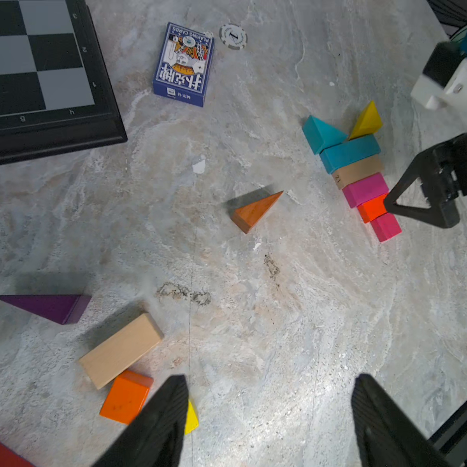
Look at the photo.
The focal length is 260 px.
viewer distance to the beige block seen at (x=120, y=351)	22 centimetres
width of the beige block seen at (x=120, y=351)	3 centimetres
